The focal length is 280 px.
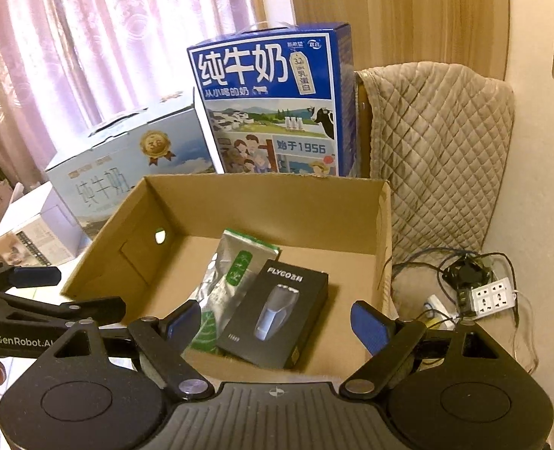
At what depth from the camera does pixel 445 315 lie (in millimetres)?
535

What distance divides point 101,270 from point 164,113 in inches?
8.96

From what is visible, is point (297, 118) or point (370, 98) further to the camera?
point (370, 98)

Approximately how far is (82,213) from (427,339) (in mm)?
510

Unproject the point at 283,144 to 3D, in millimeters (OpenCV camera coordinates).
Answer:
(9, -118, 407)

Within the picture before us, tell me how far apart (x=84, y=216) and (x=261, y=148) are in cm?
32.6

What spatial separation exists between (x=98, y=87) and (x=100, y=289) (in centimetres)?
119.8

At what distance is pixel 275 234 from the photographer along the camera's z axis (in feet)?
1.299

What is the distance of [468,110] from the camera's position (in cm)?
44.7

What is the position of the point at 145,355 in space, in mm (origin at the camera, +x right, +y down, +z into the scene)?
(-37, 36, 68)

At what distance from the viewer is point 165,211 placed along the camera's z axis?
0.423 metres

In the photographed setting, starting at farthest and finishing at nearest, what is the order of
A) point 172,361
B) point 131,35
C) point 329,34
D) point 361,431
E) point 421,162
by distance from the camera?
point 131,35 → point 421,162 → point 329,34 → point 172,361 → point 361,431

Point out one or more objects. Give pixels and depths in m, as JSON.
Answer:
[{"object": "black shaver box", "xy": [277, 312], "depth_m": 0.289}, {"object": "foil pouch", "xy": [231, 278], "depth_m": 0.334}]

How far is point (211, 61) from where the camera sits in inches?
13.72

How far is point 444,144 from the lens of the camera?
1.598 feet

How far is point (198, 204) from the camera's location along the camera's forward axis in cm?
39.2

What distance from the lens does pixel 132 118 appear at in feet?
1.238

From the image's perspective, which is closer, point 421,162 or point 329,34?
point 329,34
